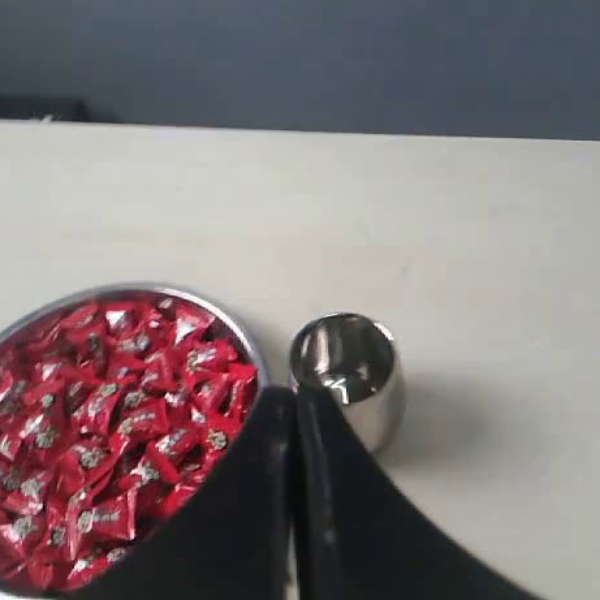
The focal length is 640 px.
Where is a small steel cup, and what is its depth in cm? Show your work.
Position in the image: (342, 353)
Endpoints: (302, 327), (403, 410)
Size in pixels = √((403 - 302)² + (410 - 327)²) = 131 px
Actual size ≈ 8.1 cm
Depth = focal length · actual size / size in pixels = 640 · 8.1 / 131 = 39.6 cm
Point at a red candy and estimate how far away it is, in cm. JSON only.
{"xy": [99, 418], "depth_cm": 43.0}
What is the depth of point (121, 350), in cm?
47.7
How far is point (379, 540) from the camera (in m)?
0.069
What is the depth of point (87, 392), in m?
0.463
